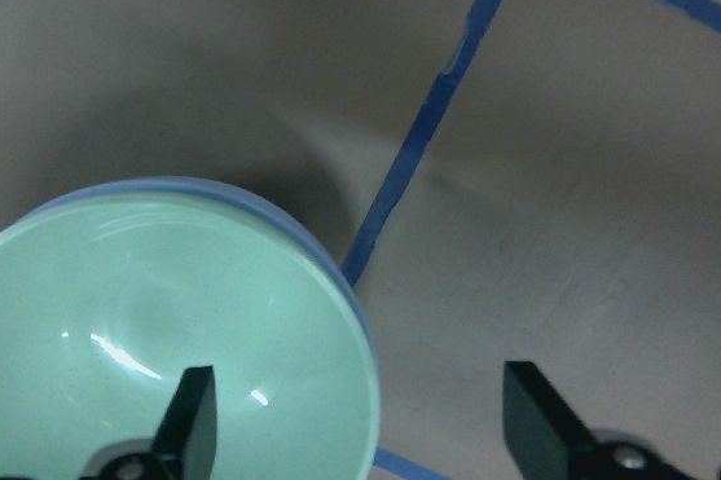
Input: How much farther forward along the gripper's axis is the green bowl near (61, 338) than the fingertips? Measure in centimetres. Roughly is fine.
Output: Moving straight along its axis, the tool tip reaches the level of the green bowl near (61, 338) after 9 cm.
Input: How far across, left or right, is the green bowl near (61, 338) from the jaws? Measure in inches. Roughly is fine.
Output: Lining my fingers up with the green bowl near (61, 338) takes a sideways move of 5 in to the left.
